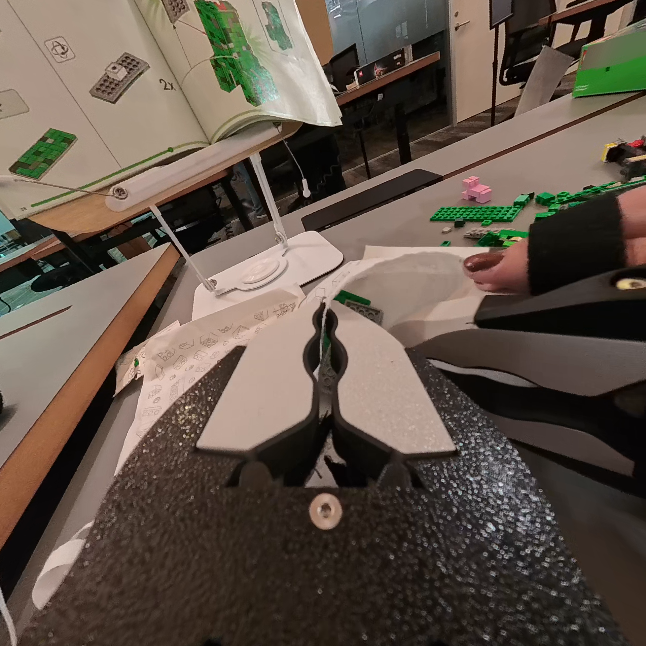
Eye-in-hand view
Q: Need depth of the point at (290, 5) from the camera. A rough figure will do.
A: 33 centimetres
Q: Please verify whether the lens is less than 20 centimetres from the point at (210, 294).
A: no
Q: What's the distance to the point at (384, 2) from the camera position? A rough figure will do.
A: 277 centimetres
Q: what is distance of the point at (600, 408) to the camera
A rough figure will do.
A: 9 centimetres
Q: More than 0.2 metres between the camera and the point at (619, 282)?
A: no
